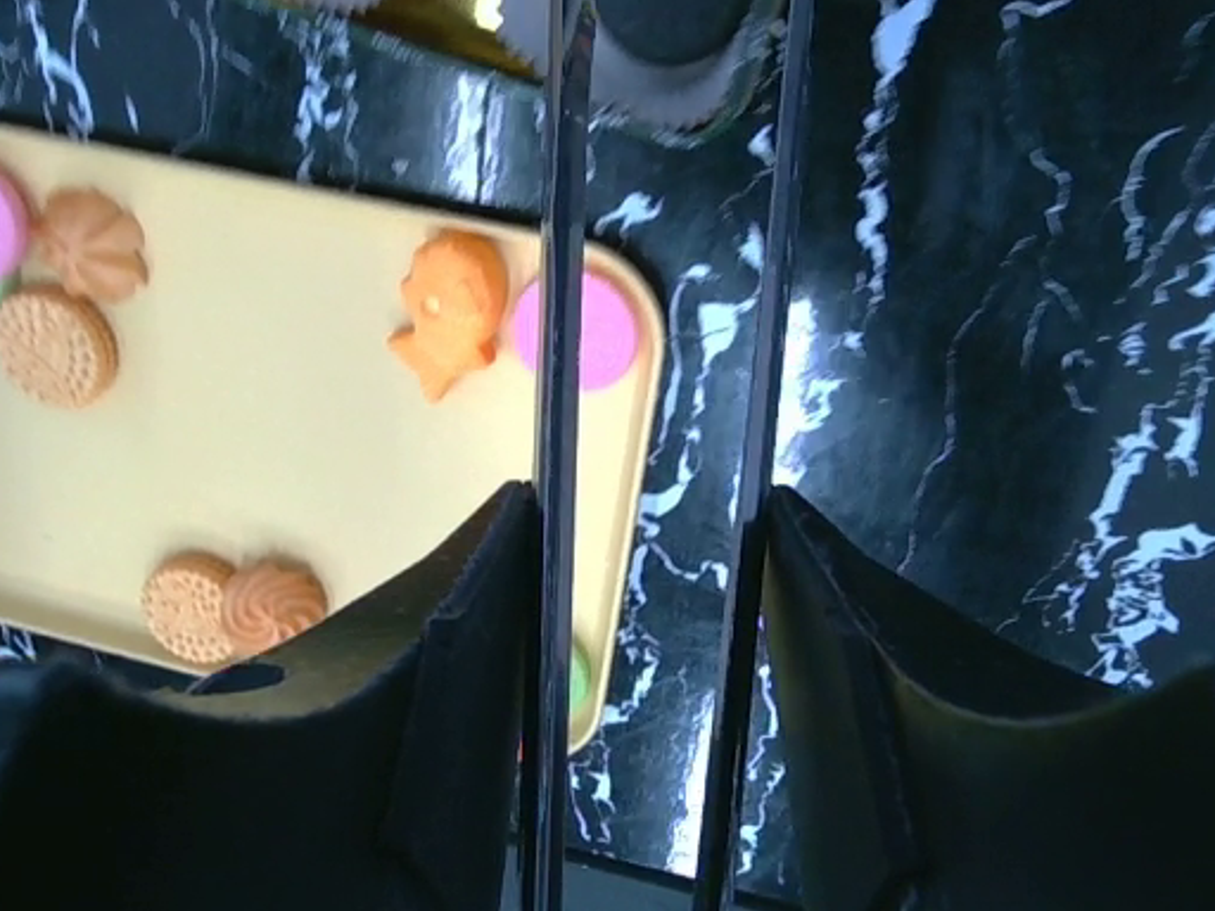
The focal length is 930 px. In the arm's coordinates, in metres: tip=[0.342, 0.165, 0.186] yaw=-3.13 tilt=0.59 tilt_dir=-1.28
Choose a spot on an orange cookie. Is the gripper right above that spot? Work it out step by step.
Orange cookie: at (55, 340)
Going straight down, the gripper lands at: (747, 282)
Offset right in the picture ≈ -0.262 m
Offset up in the picture ≈ -0.026 m
Picture right, in the arm's axes = (cos(yaw), sin(yaw)) = (cos(-3.13), sin(-3.13)) = (-1.000, -0.012)
Picture up, in the arm's axes = (-sin(yaw), cos(yaw)) = (0.012, -1.000)
Move = offset right · picture right + offset up · picture up = -0.262 · (-1.000, -0.012) + (-0.026) · (0.012, -1.000) = (0.262, 0.029) m
Target = tip + move = (0.342, 0.165) + (0.262, 0.029) = (0.604, 0.194) m
Distance to move = √(0.262² + 0.029²) = 0.264 m
Lined up (within 0.02 m)? 0.264 ≥ 0.02, so no
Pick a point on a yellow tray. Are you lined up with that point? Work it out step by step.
Yellow tray: at (259, 428)
Going straight down, the gripper lands at: (747, 282)
Offset right in the picture ≈ -0.190 m
Offset up in the picture ≈ -0.062 m
Picture right, in the arm's axes = (cos(yaw), sin(yaw)) = (cos(-3.13), sin(-3.13)) = (-1.000, -0.012)
Picture up, in the arm's axes = (-sin(yaw), cos(yaw)) = (0.012, -1.000)
Move = offset right · picture right + offset up · picture up = -0.190 · (-1.000, -0.012) + (-0.062) · (0.012, -1.000) = (0.189, 0.064) m
Target = tip + move = (0.342, 0.165) + (0.189, 0.064) = (0.531, 0.229) m
Distance to move = √(0.189² + 0.064²) = 0.200 m
Lined up (within 0.02 m)? 0.200 ≥ 0.02, so no
